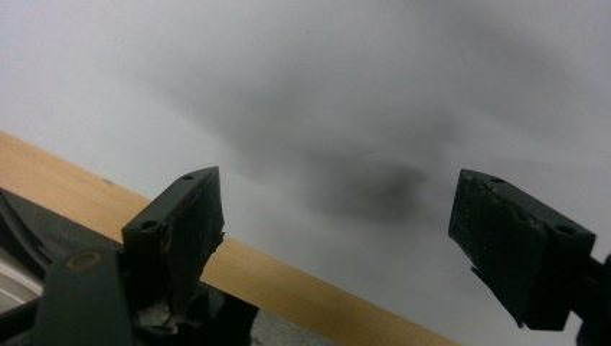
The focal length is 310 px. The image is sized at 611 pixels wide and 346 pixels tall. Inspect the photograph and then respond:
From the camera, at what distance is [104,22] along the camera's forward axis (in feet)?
0.39

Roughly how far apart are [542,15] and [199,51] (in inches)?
4.74

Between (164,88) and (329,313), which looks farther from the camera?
(329,313)

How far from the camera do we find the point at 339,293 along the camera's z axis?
0.523 feet

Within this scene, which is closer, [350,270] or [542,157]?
[542,157]

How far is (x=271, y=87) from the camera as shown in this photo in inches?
4.72

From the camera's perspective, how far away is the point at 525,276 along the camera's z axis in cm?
6.8

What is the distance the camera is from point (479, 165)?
0.399 feet

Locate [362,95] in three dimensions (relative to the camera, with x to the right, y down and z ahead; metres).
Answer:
(0.022, -0.029, 0.118)

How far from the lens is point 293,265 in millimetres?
146

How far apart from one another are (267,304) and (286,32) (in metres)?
0.13

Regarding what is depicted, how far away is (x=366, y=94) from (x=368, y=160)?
0.085 ft

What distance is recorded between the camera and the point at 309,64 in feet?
0.38

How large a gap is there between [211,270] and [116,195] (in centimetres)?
6.0

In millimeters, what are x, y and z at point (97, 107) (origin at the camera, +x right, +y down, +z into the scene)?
(-87, -27, 130)

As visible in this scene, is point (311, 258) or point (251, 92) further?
point (311, 258)

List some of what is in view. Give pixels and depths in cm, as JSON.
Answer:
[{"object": "wooden board", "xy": [288, 278], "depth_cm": 16.0}]

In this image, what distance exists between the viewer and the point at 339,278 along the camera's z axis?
0.473 feet
